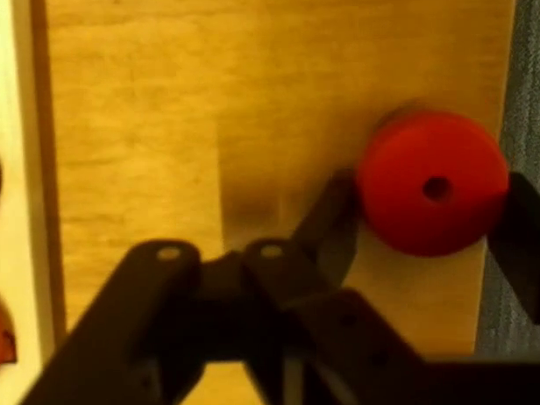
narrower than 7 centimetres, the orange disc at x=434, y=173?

yep

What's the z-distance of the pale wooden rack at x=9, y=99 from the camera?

approx. 14.5 centimetres

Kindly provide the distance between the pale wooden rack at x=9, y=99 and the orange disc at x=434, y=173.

approx. 9.8 centimetres

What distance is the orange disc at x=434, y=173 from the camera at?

approx. 14.9 centimetres

